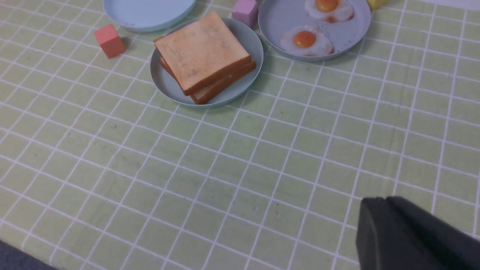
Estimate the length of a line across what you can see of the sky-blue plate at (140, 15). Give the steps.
True size ≈ 15.1 cm
Edges: (107, 16), (186, 16)
Size in pixels = 186 − 107 = 79 px
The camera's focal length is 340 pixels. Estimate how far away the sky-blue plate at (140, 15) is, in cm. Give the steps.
Distance from the camera = focal length × true size ÷ size in pixels = 340 × 15.1 ÷ 79 = 65.0 cm
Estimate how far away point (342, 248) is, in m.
0.41
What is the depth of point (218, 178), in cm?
47.4
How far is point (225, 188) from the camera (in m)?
0.47
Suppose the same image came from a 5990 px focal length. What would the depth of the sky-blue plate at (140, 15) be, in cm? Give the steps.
Distance from the camera = focal length × true size ÷ size in pixels = 5990 × 15.1 ÷ 79 = 1144.9 cm
